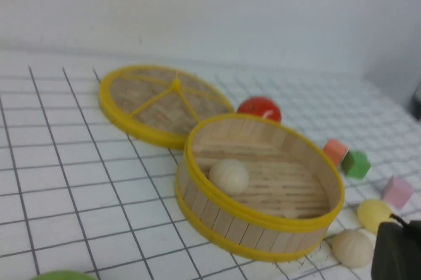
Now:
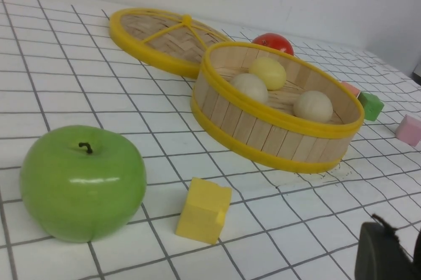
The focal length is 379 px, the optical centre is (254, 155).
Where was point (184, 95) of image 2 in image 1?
[169, 174]
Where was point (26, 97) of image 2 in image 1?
[11, 202]
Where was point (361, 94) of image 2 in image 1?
[348, 153]
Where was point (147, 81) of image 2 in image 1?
[133, 161]
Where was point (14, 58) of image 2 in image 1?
[2, 152]
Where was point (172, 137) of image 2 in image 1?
[152, 233]
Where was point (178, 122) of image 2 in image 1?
[160, 212]
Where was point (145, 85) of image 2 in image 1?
[131, 167]
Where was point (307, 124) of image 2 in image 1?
[282, 225]
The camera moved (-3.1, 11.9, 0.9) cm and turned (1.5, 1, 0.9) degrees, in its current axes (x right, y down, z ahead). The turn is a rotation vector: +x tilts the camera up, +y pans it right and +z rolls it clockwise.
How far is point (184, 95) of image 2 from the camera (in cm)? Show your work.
Match in image 1: (169, 174)
Lens distortion: small
Corrected for the turn = (169, 174) rotated by (-1.5, -1, -0.9) degrees = (162, 185)
Parallax in y = 185 - 95 = 90 px
Pixels from centre = 185 - 155 = 30 px
Depth = (focal length · move down - pixels from centre · move ahead) / parallax = (379 · 11.9 - 30 · 0.9) / 90 = (4510.1 - 27) / 90 = 4483.1 / 90 = 49.8 cm
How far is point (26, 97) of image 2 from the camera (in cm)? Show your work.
Match in image 1: (11, 202)
Lens distortion: small
Corrected for the turn = (11, 202) rotated by (-1.5, -1, -0.9) degrees = (1, 217)
Parallax in y = 217 - 97 = 120 px
Pixels from centre = 217 - 155 = 62 px
Depth = (focal length · move down - pixels from centre · move ahead) / parallax = (379 · 11.9 - 62 · 0.9) / 120 = (4510.1 - 55.8) / 120 = 4454.3 / 120 = 37.1 cm
